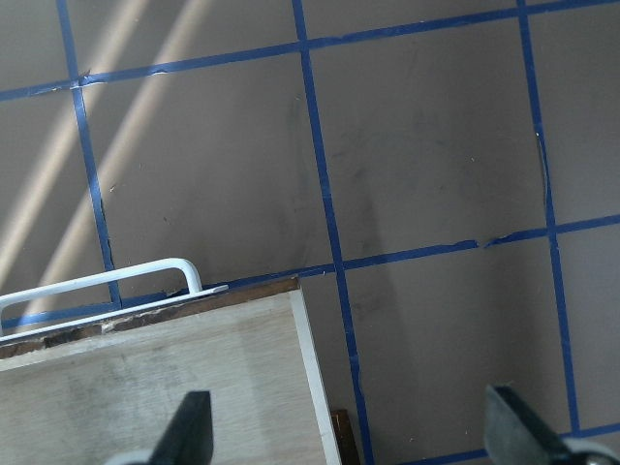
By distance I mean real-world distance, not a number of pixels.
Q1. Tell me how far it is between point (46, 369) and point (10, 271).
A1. 165 millimeters

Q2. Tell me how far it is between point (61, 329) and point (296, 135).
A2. 283 millimeters

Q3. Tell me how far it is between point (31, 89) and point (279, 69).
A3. 258 millimeters

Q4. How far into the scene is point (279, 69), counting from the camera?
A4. 469 millimeters

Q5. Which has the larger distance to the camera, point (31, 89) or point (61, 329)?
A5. point (31, 89)

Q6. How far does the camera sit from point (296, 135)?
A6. 475 millimeters

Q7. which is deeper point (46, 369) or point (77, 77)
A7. point (77, 77)

